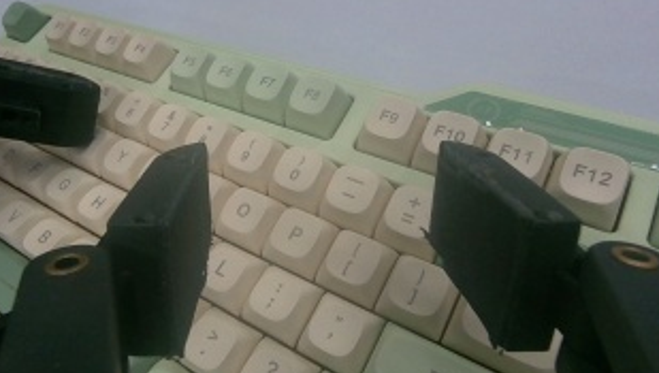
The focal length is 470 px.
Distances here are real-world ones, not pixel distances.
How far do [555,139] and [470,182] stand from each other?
0.07 metres

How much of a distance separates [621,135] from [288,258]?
0.10 m

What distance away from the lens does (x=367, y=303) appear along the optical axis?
0.12m

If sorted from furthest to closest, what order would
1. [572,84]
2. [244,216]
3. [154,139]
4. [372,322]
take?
1. [572,84]
2. [154,139]
3. [244,216]
4. [372,322]

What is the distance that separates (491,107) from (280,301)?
90mm

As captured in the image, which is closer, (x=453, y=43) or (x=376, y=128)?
(x=376, y=128)

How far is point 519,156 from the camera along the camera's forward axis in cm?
13.1

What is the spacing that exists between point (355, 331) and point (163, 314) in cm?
5.9

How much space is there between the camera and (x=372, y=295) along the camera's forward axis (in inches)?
4.93

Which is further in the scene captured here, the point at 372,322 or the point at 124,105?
the point at 124,105

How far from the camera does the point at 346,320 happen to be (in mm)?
120

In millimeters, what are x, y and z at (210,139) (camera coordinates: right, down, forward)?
(-41, -16, 157)

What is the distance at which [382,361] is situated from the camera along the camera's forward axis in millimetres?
114

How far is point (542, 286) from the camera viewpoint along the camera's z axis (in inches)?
3.07

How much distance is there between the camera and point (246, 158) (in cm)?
15.1

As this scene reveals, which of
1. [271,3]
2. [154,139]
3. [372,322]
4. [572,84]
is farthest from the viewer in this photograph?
[271,3]

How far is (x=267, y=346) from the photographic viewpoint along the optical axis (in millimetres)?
121

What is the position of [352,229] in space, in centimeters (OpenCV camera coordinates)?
(0.7, 1.2, 13.7)

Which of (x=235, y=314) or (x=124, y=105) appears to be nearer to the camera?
(x=235, y=314)

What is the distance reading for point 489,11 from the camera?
8.89 inches

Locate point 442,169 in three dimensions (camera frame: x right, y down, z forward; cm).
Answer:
(2.3, -0.4, 10.0)

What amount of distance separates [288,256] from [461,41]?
141 millimetres

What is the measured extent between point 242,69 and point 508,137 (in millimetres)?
94
